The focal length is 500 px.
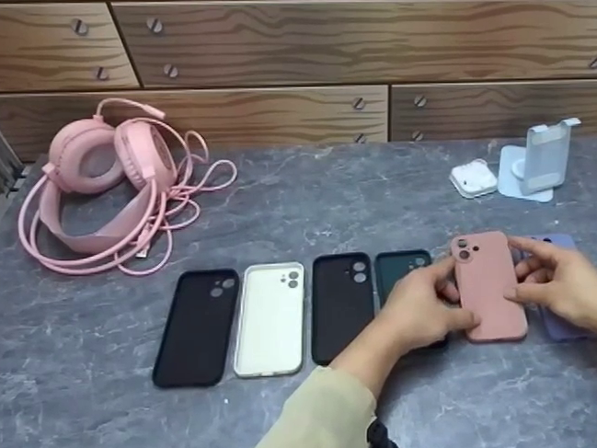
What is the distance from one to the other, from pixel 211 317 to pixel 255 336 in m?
0.061

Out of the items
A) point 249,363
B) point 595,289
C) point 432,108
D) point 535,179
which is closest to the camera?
point 595,289

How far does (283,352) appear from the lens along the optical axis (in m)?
0.570

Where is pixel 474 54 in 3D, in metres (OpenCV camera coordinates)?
(0.248, -0.243, 0.686)

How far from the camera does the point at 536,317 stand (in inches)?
22.00

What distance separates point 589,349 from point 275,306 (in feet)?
1.222

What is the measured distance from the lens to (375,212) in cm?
70.6

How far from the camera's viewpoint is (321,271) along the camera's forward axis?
64.4 centimetres

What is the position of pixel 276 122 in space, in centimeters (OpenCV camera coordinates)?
(-3.1, -15.7, 79.8)

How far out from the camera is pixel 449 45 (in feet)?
2.235

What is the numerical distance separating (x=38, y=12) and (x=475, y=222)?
62.2cm

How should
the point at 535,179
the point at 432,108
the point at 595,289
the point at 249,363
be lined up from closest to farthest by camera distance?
the point at 595,289, the point at 249,363, the point at 535,179, the point at 432,108

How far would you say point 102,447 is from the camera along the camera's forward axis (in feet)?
1.776

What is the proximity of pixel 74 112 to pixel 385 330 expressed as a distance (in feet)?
1.889

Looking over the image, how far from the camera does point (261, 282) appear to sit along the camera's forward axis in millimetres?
641

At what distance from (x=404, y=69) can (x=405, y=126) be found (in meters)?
0.099

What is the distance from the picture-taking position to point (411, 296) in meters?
0.512

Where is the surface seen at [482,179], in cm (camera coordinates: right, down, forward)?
(27.0, -6.8, 70.7)

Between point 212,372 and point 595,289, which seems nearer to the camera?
point 595,289

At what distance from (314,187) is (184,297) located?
241 mm

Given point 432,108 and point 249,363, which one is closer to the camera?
point 249,363

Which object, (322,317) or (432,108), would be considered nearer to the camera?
(322,317)

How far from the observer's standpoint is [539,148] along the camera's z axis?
64.8cm
